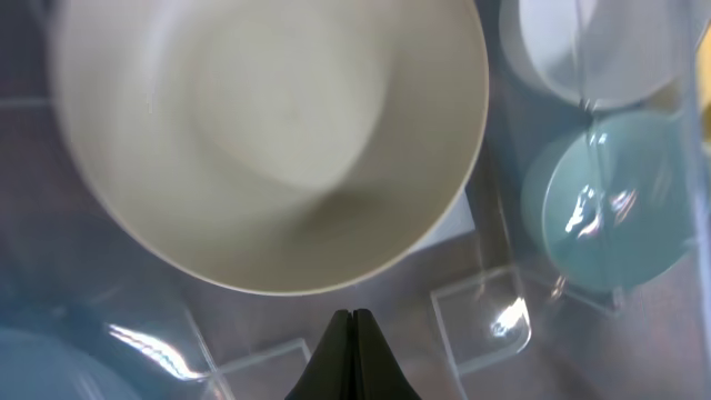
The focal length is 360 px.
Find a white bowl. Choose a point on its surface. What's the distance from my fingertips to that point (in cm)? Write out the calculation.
Where the fingertips would meet: pixel (354, 328), depth ≈ 9.5 cm
White bowl: pixel (272, 118), depth ≈ 22.4 cm
Ahead = object depth - fingertip depth = 22.4 - 9.5 = 12.9 cm
Right of the fingertips ≈ -5.2 cm
Down from the fingertips ≈ -8.5 cm
Straight-line distance = √(ahead² + right² + down²) = √(12.9² + (-5.2)² + (-8.5)²) = 16.3 cm
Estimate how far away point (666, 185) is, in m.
0.251
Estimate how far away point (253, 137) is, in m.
0.224
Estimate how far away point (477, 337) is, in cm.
28.9
